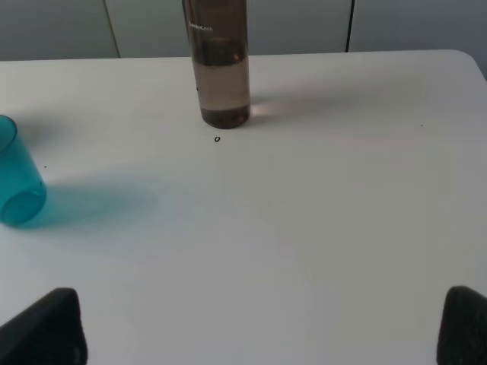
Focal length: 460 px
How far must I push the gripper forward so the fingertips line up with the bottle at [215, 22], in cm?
About 34.8 centimeters
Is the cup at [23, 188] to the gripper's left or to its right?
Left
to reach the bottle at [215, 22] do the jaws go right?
No
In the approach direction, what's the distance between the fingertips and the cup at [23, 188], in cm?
About 27.8 centimeters
